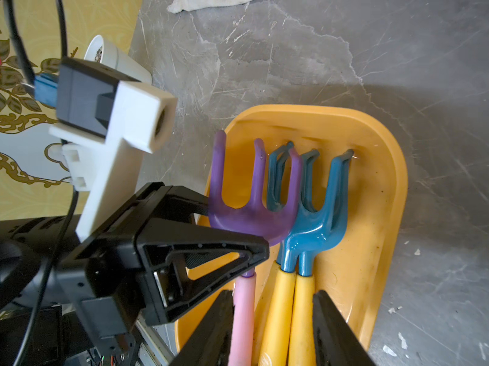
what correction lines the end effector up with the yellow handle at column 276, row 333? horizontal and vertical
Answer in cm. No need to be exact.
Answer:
right 1 centimeter, down 10 centimeters
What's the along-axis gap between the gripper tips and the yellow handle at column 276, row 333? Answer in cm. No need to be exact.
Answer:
~4 centimeters
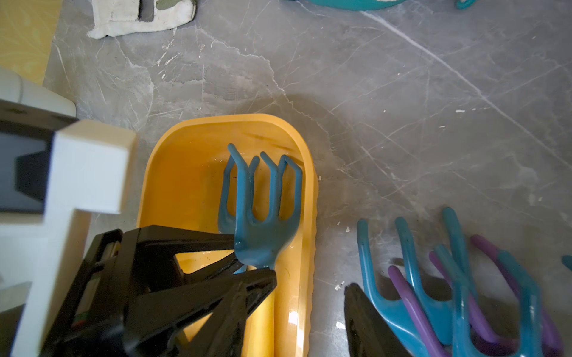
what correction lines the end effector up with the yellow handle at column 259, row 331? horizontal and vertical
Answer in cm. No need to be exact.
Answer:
left 3 centimeters, down 11 centimeters
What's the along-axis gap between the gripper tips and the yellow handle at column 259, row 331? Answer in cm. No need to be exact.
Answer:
~4 centimeters
